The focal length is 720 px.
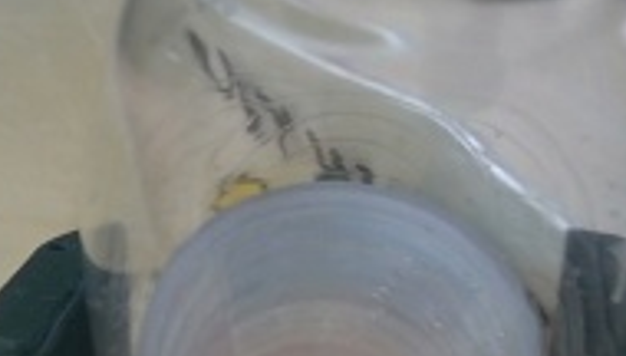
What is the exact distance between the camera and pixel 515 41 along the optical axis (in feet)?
1.156

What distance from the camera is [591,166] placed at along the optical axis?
31.3cm

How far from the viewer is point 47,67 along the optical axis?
175 millimetres

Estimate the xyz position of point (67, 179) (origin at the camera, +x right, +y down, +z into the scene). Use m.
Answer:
(-0.072, 0.001, 0.206)

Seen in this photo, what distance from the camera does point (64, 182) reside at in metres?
0.206

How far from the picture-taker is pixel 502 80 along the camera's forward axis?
1.099 ft

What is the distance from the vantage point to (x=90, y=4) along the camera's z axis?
0.172 meters

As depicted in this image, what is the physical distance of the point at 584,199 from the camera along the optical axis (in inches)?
11.81

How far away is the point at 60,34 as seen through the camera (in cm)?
17.2

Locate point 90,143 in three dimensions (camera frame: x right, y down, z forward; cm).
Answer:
(-6.3, -1.0, 20.2)

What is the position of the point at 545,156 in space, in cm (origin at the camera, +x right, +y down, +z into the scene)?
(9.9, -0.9, 31.1)

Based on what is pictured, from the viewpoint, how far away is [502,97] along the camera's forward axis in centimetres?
32.9
